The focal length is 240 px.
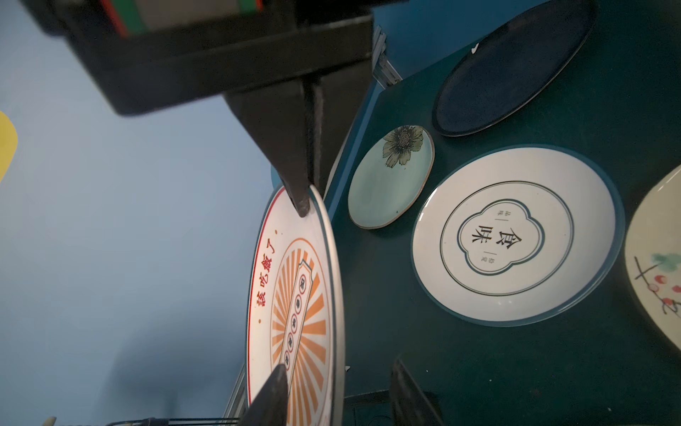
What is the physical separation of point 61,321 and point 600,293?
65.7cm

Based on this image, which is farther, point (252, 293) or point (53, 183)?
point (53, 183)

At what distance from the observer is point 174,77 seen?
52mm

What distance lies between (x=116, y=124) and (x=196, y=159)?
4.35 inches

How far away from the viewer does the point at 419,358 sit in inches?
11.89

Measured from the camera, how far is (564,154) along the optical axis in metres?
0.25

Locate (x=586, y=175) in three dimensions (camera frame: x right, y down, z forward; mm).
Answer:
(248, -55, 236)

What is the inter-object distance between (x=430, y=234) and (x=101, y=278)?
0.51 m

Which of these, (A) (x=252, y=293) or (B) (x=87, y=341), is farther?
(B) (x=87, y=341)

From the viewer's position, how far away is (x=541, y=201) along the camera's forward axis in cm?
26.0

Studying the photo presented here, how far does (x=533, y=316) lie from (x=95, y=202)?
22.86 inches

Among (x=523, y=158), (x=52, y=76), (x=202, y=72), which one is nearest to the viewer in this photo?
(x=202, y=72)

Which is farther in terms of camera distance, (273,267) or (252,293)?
(252,293)

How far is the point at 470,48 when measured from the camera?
0.46 meters

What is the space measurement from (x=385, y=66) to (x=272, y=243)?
564 mm

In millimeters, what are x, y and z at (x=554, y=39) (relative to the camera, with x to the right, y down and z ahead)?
(286, -238, 313)

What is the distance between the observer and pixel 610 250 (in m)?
0.21

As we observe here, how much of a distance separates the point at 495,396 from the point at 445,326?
76 millimetres

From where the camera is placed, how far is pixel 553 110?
287 mm

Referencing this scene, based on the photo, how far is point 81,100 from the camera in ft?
1.13

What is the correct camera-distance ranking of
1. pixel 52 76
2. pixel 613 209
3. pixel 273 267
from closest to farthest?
1. pixel 273 267
2. pixel 613 209
3. pixel 52 76

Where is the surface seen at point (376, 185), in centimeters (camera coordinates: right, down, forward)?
(8.4, -9.4, 49.6)

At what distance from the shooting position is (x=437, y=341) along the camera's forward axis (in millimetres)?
293
